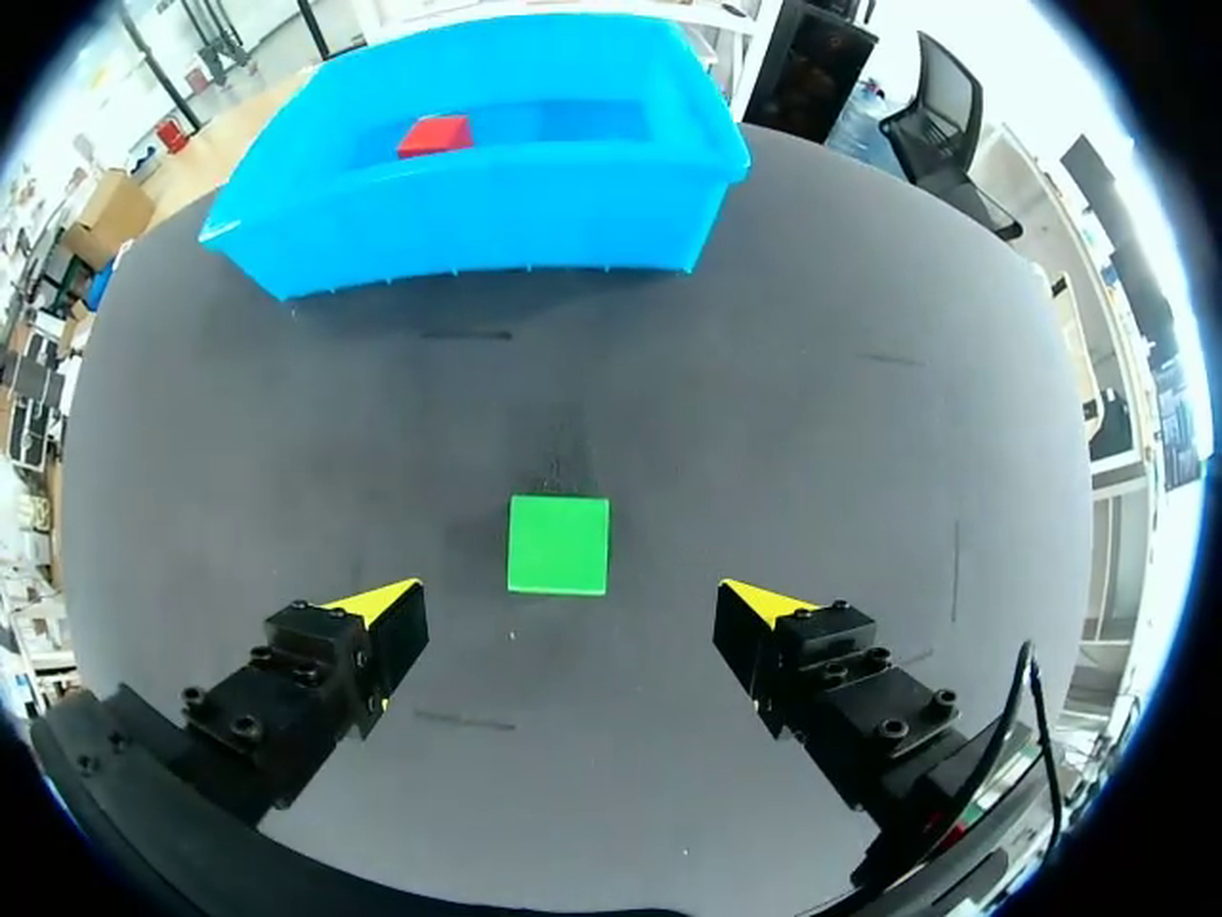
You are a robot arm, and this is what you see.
Is the green cube seen at <558, 533> more than 3.9 centimetres wide? True or false?
Answer:
false
Image question: is the small red cube seen at <447, 132> up or down from the green cube seen at <558, 533>?
Answer:
up
Please state whether the green cube seen at <558, 533> is down or up from the blue plastic box seen at <604, 161> in the image frame.
Answer:
down
